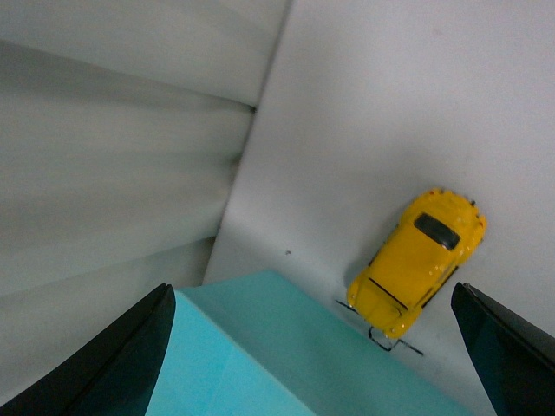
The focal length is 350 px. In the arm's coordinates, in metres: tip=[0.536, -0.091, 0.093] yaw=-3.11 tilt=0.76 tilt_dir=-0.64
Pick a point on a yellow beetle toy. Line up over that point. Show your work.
Yellow beetle toy: pixel (418, 258)
Spot straight below the gripper: (417, 237)
Offset right in the picture ≈ 0.002 m
Offset up in the picture ≈ -0.012 m
Picture right, in the arm's axes = (cos(yaw), sin(yaw)) = (cos(-3.11), sin(-3.11)) = (-1.000, -0.032)
Picture up, in the arm's axes = (-sin(yaw), cos(yaw)) = (0.032, -1.000)
Move = offset right × picture right + offset up × picture up = 0.002 × (-1.000, -0.032) + (-0.012) × (0.032, -1.000) = (-0.002, 0.012) m
New position = tip + move = (0.536, -0.091) + (-0.002, 0.012) = (0.534, -0.079) m
Distance to move = √((-0.002)² + 0.012²) = 0.012 m
Lined up before moving (within 0.02 m)? 0.012 < 0.02, so yes
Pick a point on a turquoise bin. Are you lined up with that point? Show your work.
Turquoise bin: pixel (277, 355)
Spot straight below the gripper: (417, 237)
Offset right in the picture ≈ -0.059 m
Offset up in the picture ≈ -0.069 m
Picture right, in the arm's axes = (cos(yaw), sin(yaw)) = (cos(-3.11), sin(-3.11)) = (-1.000, -0.032)
Picture up, in the arm's axes = (-sin(yaw), cos(yaw)) = (0.032, -1.000)
Move = offset right × picture right + offset up × picture up = -0.059 × (-1.000, -0.032) + (-0.069) × (0.032, -1.000) = (0.057, 0.071) m
New position = tip + move = (0.536, -0.091) + (0.057, 0.071) = (0.593, -0.020) m
Distance to move = √(0.057² + 0.071²) = 0.091 m
Lined up (within 0.02 m)? 0.091 ≥ 0.02, so no
